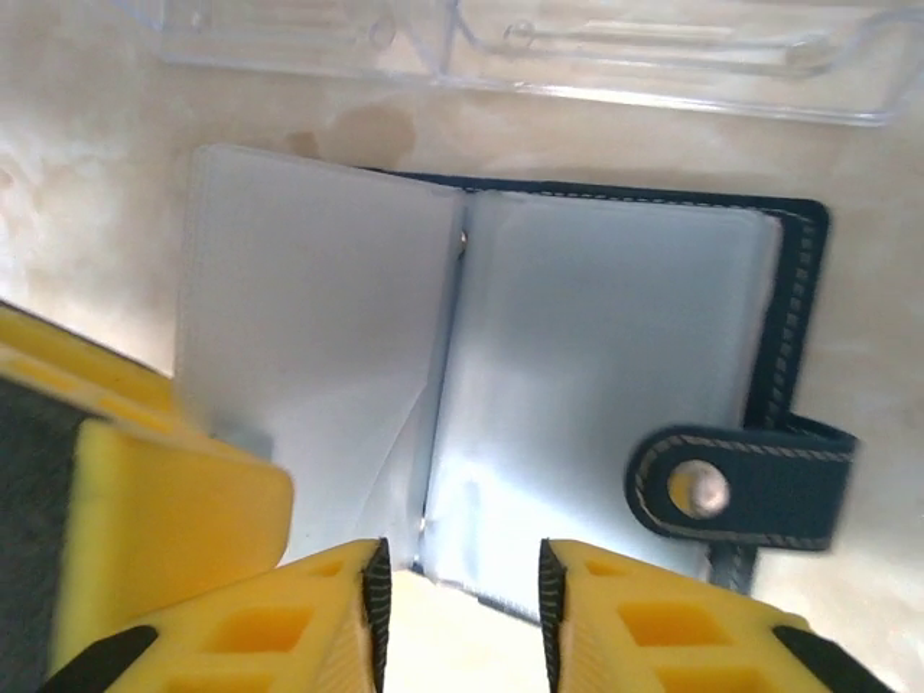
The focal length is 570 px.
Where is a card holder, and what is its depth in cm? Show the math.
Location: (306, 367)
Edge pixels: (178, 363), (812, 422)
Span in pixels = sqrt((812 - 178)^2 + (422 - 363)^2) = 637 px
Physical span: about 12.2 cm
Distance from the camera = focal length * physical span / span in pixels = 570 * 12.2 / 637 = 10.9 cm
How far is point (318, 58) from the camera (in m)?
0.155
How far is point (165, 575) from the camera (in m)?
0.067
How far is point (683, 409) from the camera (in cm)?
11.4
